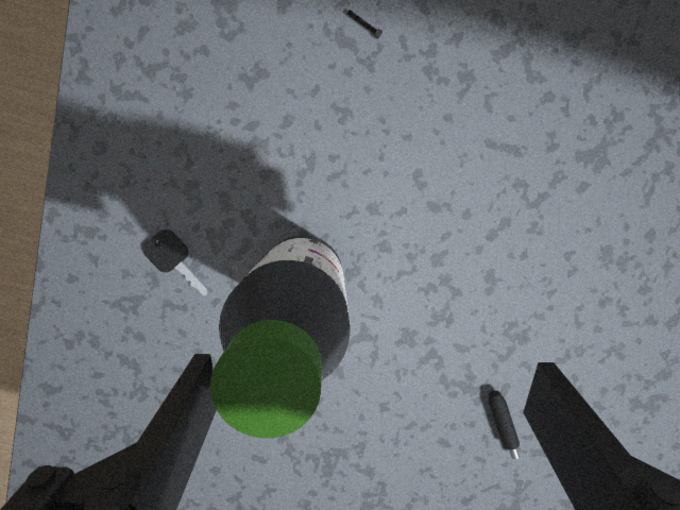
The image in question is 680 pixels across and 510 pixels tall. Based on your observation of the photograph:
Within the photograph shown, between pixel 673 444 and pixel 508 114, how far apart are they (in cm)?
25.9

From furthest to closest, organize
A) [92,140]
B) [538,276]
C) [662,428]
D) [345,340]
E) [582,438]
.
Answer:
[662,428] → [538,276] → [92,140] → [345,340] → [582,438]

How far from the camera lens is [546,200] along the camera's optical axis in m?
0.23

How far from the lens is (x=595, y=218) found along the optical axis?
235 millimetres

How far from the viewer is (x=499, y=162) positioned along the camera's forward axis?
22.8 centimetres

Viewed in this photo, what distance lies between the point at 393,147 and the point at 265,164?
7.8 cm

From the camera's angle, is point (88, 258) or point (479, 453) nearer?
point (88, 258)

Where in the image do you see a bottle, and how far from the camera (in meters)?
(275, 351), 0.100 meters

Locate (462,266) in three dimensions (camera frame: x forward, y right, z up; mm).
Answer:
(239, 78, -7)

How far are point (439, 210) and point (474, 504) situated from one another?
8.38 inches

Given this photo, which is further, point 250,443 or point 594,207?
point 250,443

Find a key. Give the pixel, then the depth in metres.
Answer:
[171,256], 0.231 metres

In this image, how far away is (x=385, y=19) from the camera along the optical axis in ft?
0.70

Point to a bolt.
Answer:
(364, 23)

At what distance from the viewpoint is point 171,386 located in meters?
0.25

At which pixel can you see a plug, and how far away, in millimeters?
(504, 423), 247 millimeters

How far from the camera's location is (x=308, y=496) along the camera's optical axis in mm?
266

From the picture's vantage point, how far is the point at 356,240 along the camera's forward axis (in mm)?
235

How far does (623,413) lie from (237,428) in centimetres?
28.0

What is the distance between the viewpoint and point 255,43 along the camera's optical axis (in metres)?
0.21

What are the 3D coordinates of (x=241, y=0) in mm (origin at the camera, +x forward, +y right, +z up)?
(209, -55, 142)
